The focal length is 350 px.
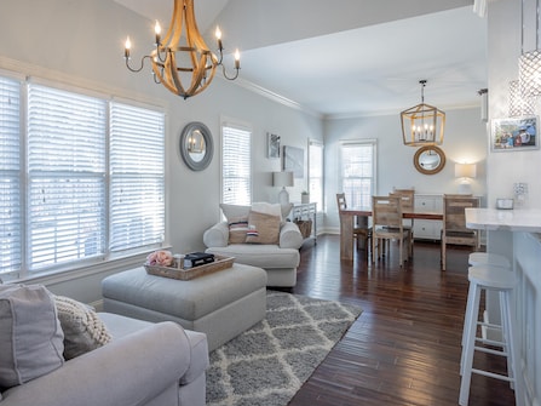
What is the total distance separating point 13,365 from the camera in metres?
1.04

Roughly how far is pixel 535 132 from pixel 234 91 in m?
3.72

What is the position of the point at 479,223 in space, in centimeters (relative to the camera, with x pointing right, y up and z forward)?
(104, -10, 178)

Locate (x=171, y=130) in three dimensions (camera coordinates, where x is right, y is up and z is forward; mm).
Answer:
(-1182, 867, 4109)

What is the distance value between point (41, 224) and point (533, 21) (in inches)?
166

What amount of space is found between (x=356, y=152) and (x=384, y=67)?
11.0 feet

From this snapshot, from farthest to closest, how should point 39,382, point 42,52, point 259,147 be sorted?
1. point 259,147
2. point 42,52
3. point 39,382

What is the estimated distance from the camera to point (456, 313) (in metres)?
3.36

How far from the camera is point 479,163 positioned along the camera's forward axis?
702 centimetres

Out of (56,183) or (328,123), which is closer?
(56,183)

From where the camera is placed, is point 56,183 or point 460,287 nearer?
point 56,183

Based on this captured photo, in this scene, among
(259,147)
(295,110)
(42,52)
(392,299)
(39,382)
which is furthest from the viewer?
(295,110)

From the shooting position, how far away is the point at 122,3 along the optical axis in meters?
3.41

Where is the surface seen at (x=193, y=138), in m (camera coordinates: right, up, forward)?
(-0.99, 0.82, 4.42)

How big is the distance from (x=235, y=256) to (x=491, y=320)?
2.46 metres

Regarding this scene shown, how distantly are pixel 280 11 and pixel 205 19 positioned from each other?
3.07 feet

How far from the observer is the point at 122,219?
358cm

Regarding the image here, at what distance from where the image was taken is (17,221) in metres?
2.68

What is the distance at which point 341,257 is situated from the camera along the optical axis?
5.54 meters

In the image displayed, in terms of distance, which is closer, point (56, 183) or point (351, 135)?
point (56, 183)

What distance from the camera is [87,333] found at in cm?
135

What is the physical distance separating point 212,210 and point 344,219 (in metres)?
2.12

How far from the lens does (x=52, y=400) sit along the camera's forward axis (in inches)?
41.4
